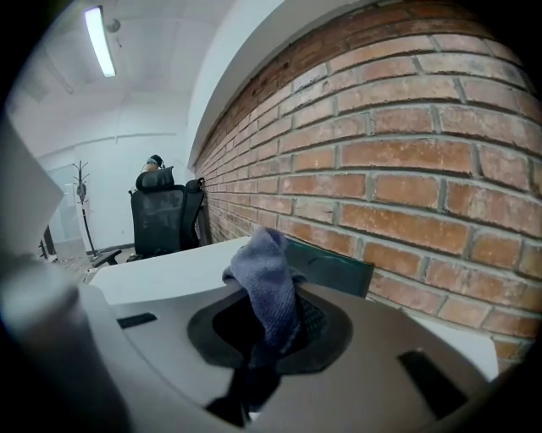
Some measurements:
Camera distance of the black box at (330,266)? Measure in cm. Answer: Close to 22.0 centimeters.
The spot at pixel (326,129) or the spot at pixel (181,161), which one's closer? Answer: Should be the spot at pixel (326,129).
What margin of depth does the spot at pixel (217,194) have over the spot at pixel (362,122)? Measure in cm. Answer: 77.2 centimeters more distance.
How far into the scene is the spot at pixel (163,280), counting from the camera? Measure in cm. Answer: It's roughly 24.5 centimeters from the lens.
